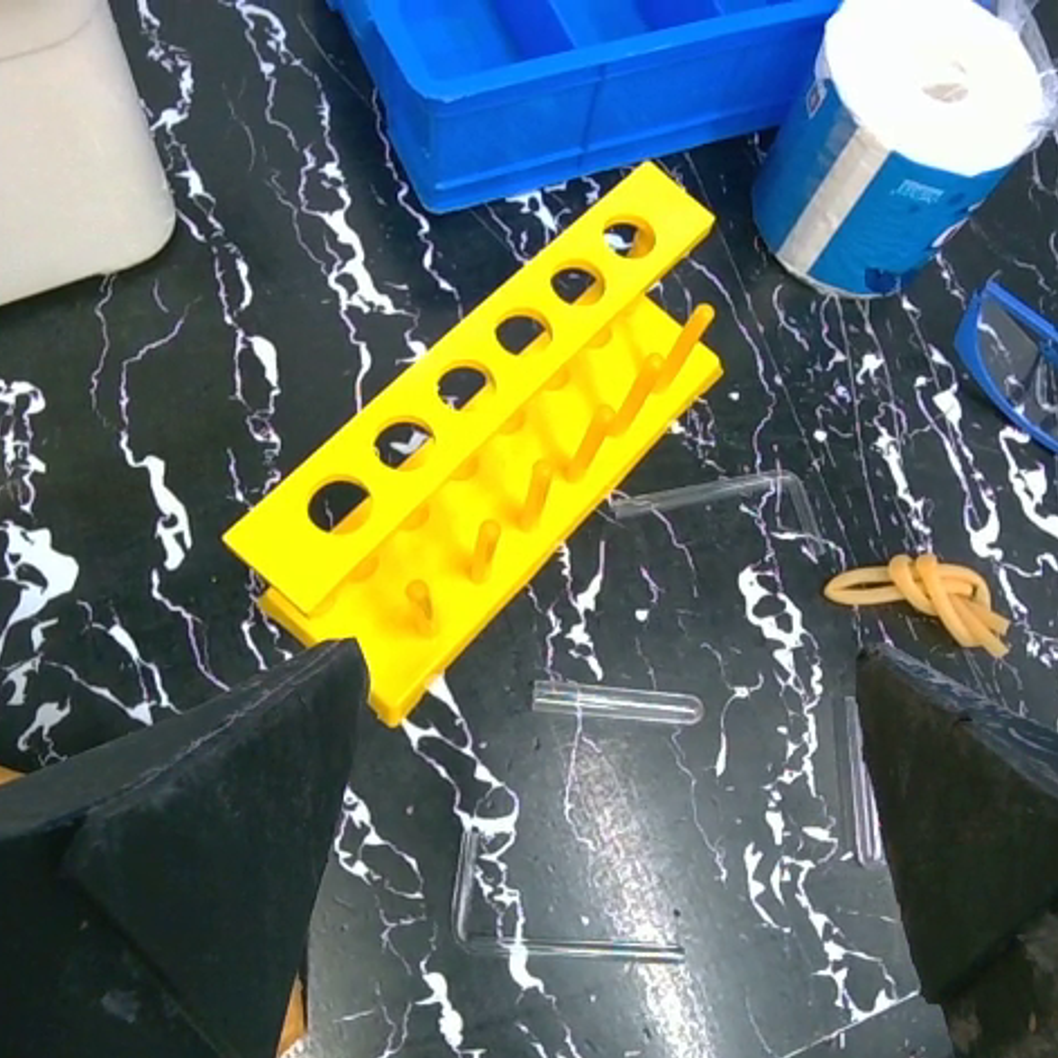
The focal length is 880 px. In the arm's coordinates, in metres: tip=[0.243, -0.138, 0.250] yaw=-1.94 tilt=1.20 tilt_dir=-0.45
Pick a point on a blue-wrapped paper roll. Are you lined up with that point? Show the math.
Blue-wrapped paper roll: pixel (924, 102)
Spot straight below the gripper: (496, 768)
Gap right in the image ≈ 0.166 m
Gap up in the image ≈ 0.285 m
Image right, in the arm's axes = (cos(yaw), sin(yaw)) = (cos(-1.94), sin(-1.94)) = (-0.361, -0.933)
Image up, in the arm's axes = (-sin(yaw), cos(yaw)) = (0.933, -0.361)
Move = gap right · image right + gap up · image up = 0.166 · (-0.361, -0.933) + 0.285 · (0.933, -0.361) = (0.206, -0.258) m
Target = tip + move = (0.243, -0.138) + (0.206, -0.258) = (0.449, -0.396) m
Length of the move = √(0.206² + (-0.258)²) = 0.330 m
Lined up (within 0.02 m)? 0.330 ≥ 0.02, so no
